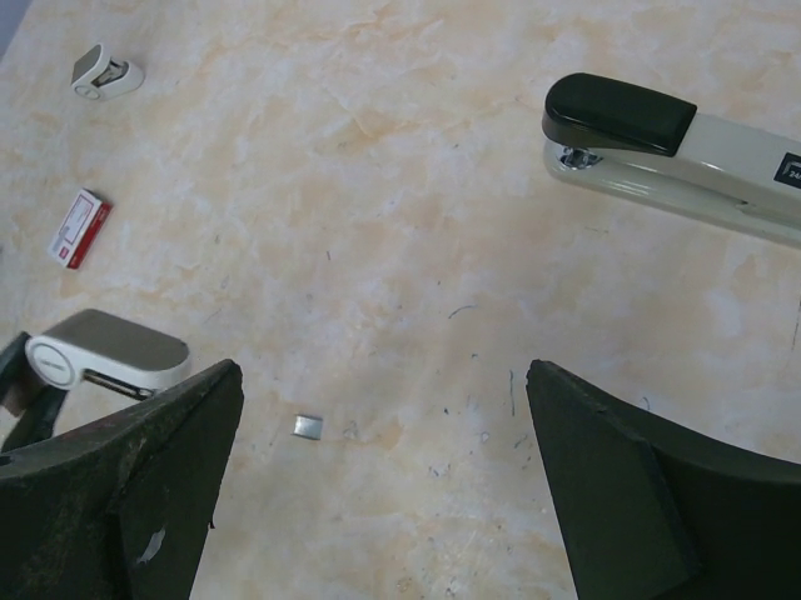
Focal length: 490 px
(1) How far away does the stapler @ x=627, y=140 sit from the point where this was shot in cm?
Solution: 21.9 centimetres.
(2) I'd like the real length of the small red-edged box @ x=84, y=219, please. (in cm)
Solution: 6.7 centimetres.
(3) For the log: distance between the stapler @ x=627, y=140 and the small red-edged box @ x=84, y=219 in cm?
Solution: 44.5 centimetres.
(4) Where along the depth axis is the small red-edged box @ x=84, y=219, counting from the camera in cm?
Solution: 43.8 centimetres.
